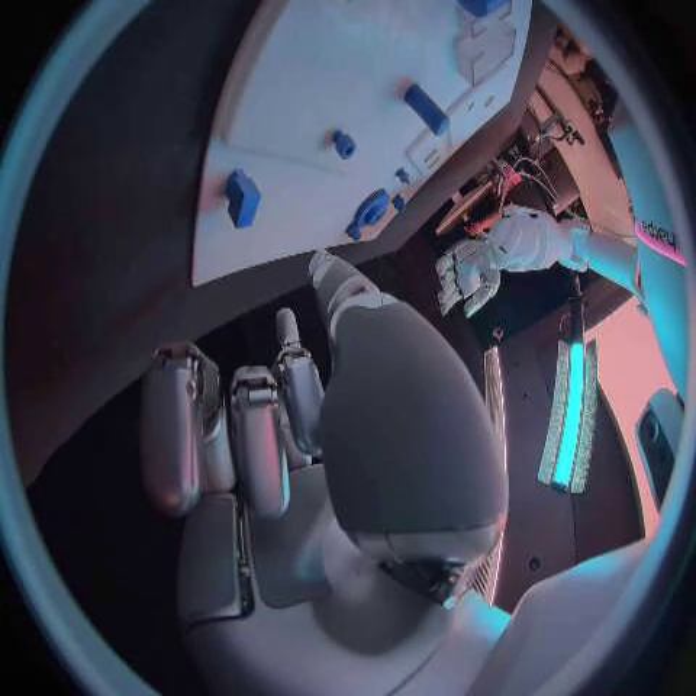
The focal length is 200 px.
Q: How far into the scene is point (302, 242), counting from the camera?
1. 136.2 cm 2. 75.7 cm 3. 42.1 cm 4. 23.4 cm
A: 4
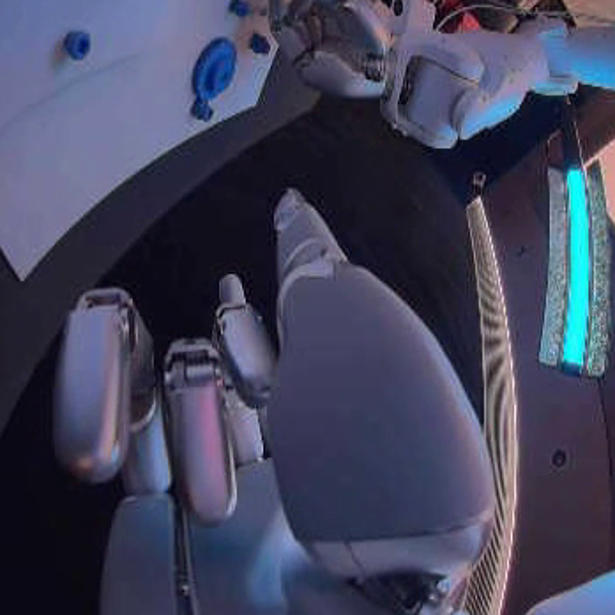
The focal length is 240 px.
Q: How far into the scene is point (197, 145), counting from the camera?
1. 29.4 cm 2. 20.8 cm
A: 1
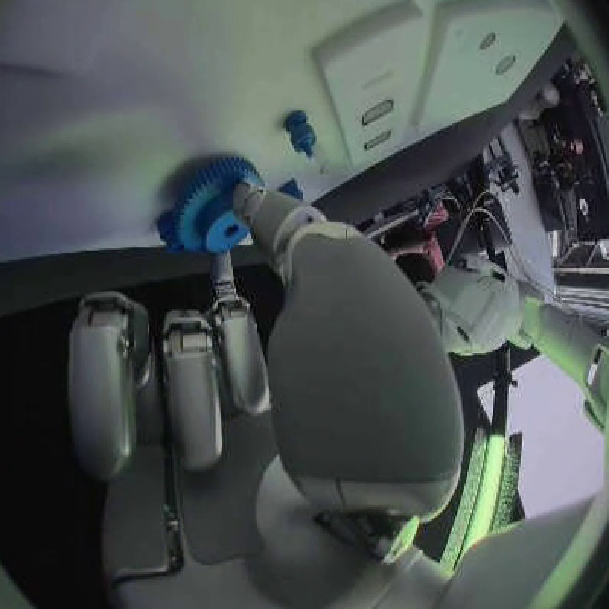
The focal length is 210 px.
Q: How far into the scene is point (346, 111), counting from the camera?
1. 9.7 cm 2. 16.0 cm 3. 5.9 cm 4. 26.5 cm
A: 1
